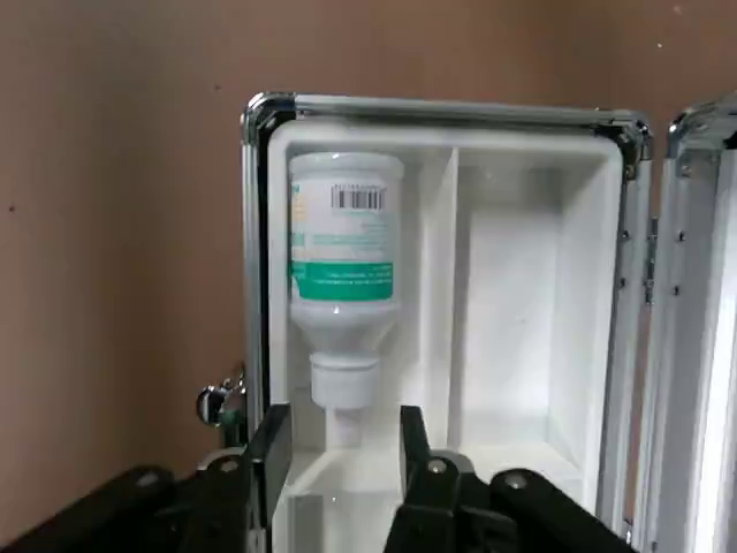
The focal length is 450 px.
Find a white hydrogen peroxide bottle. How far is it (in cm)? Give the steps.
Location: (343, 305)
Edges: (291, 300), (397, 300)
Size in pixels = 397 - 291 = 106 px
Physical size ≈ 4.1 cm
Depth = focal length · physical size / size in pixels = 450 · 4.1 / 106 = 17.4 cm
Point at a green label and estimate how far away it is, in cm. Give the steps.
Location: (320, 281)
Edges: (296, 281), (391, 282)
Size in pixels = √((391 - 296)² + (282 - 281)²) = 95 px
Physical size ≈ 3.6 cm
Depth = focal length · physical size / size in pixels = 450 · 3.6 / 95 = 17.1 cm
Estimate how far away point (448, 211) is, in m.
0.180
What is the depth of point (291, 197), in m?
0.168
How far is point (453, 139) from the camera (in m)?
0.173
